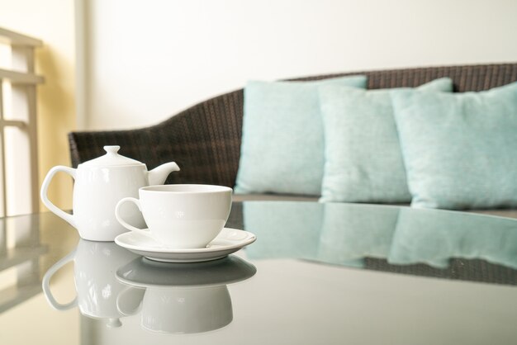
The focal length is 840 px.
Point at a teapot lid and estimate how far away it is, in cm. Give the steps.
Position in the image: (111, 158)
Endpoints: (83, 163), (142, 163)
Size in the image = 142 - 83 = 59 px
Actual size ≈ 8.0 cm
Depth = focal length · actual size / size in the image = 840 · 8.0 / 59 = 113.9 cm
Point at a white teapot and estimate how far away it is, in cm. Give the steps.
Position in the image: (105, 192)
Endpoints: (59, 215), (174, 163)
Size in the image = √((174 - 59)² + (215 - 163)²) = 126 px
Actual size ≈ 16.7 cm
Depth = focal length · actual size / size in the image = 840 · 16.7 / 126 = 111.3 cm
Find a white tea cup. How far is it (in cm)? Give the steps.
Position in the image: (181, 213)
Endpoints: (115, 215), (229, 212)
Size in the image = √((229 - 115)² + (215 - 212)²) = 114 px
Actual size ≈ 13.0 cm
Depth = focal length · actual size / size in the image = 840 · 13.0 / 114 = 95.8 cm
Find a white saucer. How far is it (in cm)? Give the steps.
Position in the image: (186, 256)
Endpoints: (118, 244), (255, 239)
Size in the image = √((255 - 118)² + (244 - 239)²) = 137 px
Actual size ≈ 15.8 cm
Depth = focal length · actual size / size in the image = 840 · 15.8 / 137 = 96.9 cm
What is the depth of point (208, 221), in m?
0.963
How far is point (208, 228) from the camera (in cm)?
96.9
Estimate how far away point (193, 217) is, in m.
0.956
